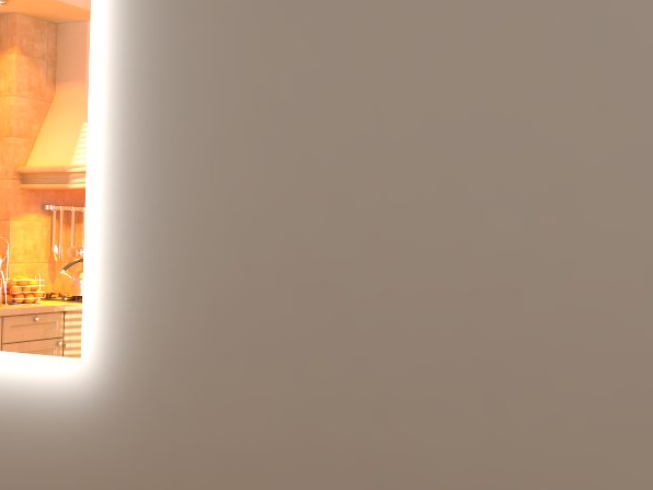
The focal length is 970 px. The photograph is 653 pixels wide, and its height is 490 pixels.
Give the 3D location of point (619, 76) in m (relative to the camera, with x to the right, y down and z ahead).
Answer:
(0.66, -0.38, 2.14)

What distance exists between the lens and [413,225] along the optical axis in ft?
7.82

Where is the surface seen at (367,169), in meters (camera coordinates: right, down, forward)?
(0.10, -0.19, 2.45)

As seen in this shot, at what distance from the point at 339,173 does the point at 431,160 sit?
26 cm

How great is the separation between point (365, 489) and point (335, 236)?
2.09ft

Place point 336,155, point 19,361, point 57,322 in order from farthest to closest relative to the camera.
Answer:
point 57,322, point 19,361, point 336,155

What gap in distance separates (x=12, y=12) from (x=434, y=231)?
435 centimetres

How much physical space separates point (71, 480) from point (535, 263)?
154 cm

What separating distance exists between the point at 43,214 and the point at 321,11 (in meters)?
4.02

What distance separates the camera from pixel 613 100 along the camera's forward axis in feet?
7.05

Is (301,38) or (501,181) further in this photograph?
(301,38)

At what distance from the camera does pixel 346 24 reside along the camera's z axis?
248cm

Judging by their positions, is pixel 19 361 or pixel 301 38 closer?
pixel 301 38

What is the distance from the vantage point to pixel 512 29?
89.1 inches

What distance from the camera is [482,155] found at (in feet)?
7.54

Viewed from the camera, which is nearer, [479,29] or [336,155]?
[479,29]

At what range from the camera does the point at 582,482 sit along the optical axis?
7.15 feet

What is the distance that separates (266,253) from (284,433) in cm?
47

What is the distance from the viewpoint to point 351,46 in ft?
8.11

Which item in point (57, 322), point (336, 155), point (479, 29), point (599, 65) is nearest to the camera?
point (599, 65)

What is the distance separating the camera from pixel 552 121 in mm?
2214

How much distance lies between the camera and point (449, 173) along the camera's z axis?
234 centimetres

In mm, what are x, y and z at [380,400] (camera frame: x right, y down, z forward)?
(136, 386, 2427)
